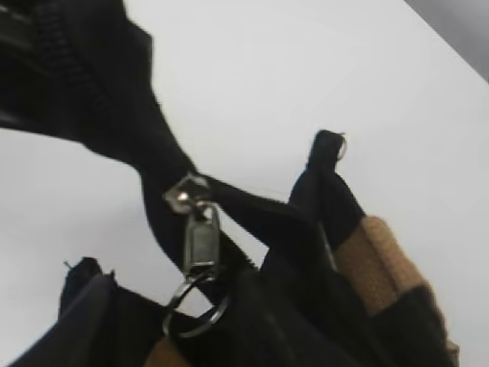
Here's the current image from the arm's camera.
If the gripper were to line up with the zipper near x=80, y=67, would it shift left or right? Left
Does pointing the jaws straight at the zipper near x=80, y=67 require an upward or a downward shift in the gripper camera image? Up
